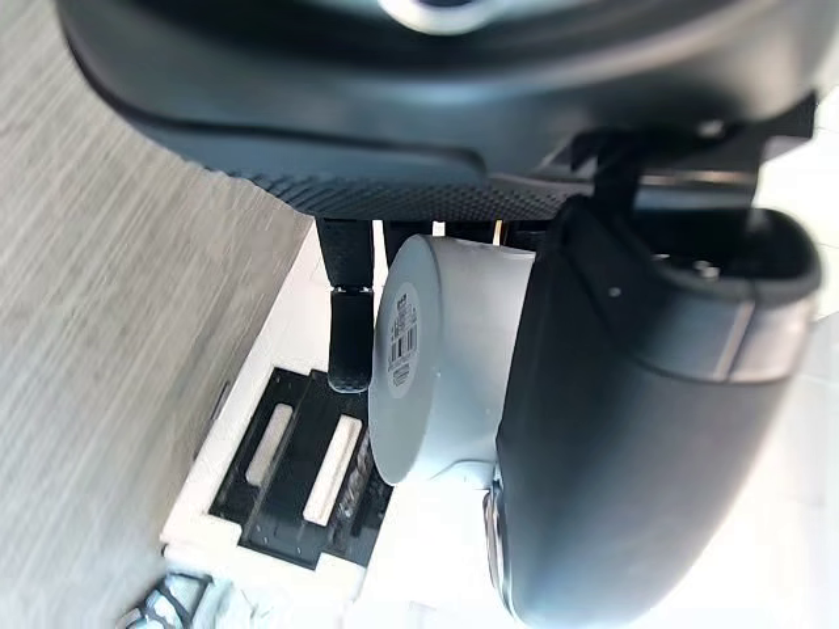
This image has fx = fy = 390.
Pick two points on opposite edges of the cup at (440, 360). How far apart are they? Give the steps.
Real span ≈ 6.0 cm
Edges: (418, 481), (464, 240)
Span in pixels = √((464 − 418)² + (481 − 240)²) = 245 px
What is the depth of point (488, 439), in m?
0.081
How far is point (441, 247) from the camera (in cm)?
9.9
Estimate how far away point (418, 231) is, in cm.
13.1
